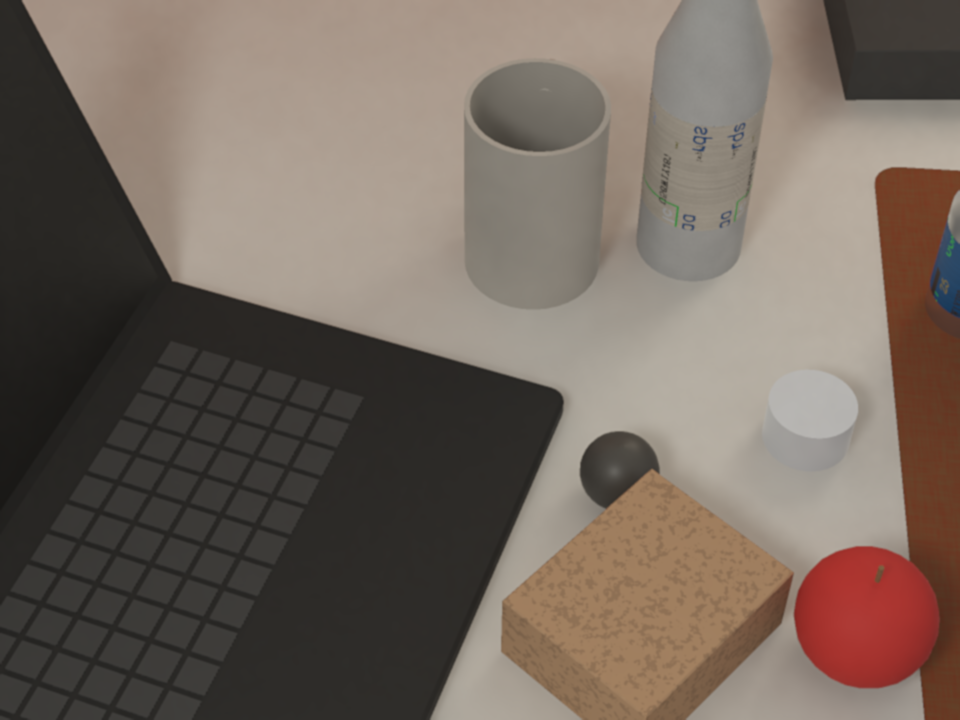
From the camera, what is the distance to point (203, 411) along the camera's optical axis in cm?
90.6

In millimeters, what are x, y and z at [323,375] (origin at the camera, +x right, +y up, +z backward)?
(-82, -8, -922)

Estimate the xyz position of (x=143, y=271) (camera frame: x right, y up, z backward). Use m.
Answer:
(-0.181, 0.048, -0.944)

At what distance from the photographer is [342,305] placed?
3.185ft

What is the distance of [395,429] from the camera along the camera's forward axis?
899 millimetres

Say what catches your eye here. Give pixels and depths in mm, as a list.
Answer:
- ball (615, 465): 853 mm
- laptop (220, 468): 881 mm

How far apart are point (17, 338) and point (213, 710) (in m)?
0.209

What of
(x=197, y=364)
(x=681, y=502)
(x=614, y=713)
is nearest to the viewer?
(x=614, y=713)

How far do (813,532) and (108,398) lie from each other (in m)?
0.366

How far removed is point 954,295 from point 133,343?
0.438m

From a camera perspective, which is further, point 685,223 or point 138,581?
point 685,223

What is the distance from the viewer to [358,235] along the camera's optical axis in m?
1.006

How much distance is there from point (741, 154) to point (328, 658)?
0.338 metres

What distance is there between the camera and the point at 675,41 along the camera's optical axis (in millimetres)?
880

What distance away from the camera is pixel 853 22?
107.2 centimetres

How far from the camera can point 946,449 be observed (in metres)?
0.906

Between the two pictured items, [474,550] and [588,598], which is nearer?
[588,598]

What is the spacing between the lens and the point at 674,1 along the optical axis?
1.148 metres
